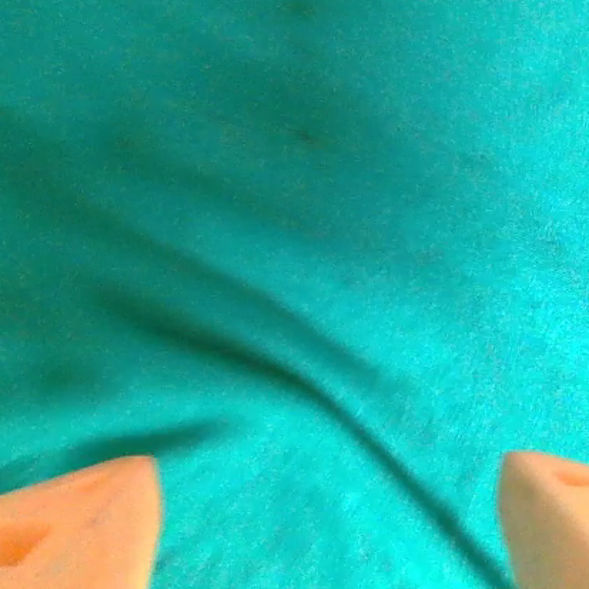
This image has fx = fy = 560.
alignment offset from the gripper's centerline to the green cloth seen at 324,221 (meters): left: 0.001 / up: 0.026
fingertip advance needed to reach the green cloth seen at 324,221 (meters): 0.055
